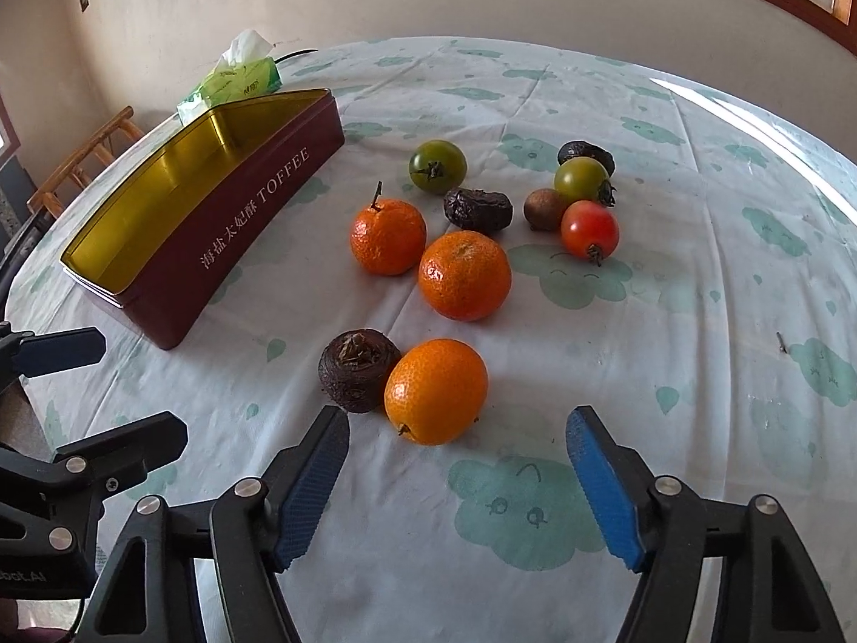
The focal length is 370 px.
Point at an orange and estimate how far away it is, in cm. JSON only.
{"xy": [435, 395], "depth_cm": 12.4}
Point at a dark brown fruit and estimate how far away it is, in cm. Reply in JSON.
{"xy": [472, 209], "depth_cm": 18.7}
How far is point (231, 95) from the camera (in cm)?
35.0
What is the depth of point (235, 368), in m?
0.166
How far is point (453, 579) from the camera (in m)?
0.110
